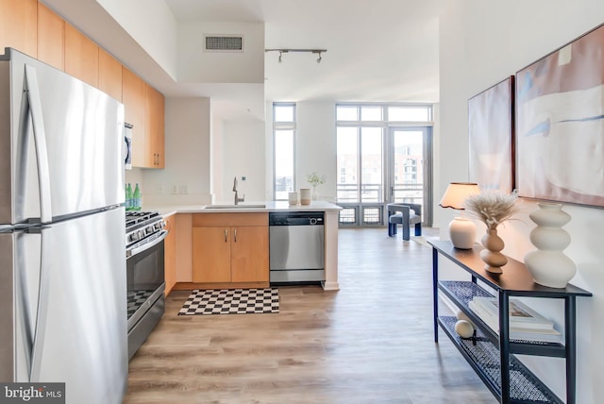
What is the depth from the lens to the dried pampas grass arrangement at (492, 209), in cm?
170.1
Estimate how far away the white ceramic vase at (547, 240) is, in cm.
144.1
